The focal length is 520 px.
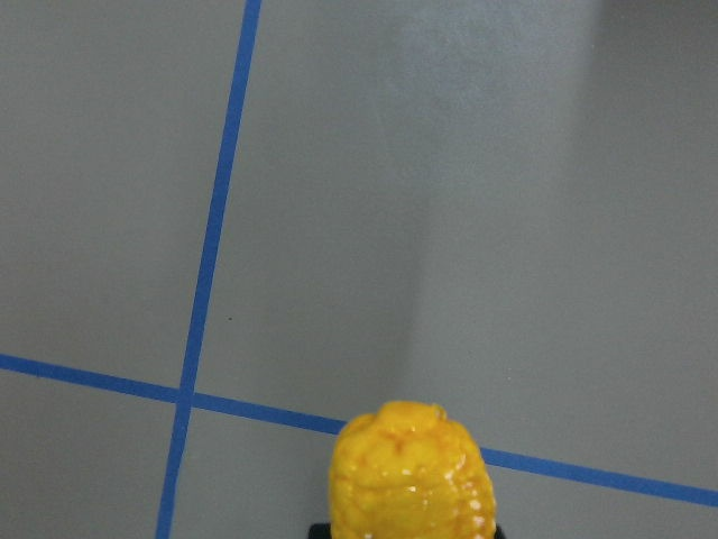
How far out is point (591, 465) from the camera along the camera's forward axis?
0.327 m

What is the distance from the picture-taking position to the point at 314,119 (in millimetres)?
332

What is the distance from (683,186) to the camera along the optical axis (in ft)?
1.044

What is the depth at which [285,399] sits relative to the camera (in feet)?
1.112

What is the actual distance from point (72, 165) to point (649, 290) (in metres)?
0.381

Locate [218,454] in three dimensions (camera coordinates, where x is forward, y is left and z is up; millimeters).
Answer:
(343, 94, -124)

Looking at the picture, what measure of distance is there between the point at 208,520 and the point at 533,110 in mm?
340

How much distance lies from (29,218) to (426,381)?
0.286m

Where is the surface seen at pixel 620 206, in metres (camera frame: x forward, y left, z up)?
(0.321, -0.162, 0.038)

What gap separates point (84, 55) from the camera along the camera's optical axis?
1.121 feet

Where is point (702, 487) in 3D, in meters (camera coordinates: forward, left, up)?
(0.322, -0.215, -0.138)

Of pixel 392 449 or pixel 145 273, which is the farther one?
pixel 145 273

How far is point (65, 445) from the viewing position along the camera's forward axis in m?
0.350

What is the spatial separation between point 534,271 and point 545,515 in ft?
0.514

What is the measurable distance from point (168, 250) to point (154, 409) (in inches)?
4.18

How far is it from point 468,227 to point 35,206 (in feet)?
0.944

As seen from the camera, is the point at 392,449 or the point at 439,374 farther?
the point at 439,374

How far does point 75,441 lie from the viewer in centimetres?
35.0

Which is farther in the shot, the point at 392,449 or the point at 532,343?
the point at 532,343

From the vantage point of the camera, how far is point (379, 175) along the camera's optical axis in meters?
0.331

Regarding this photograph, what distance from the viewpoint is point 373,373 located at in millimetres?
334
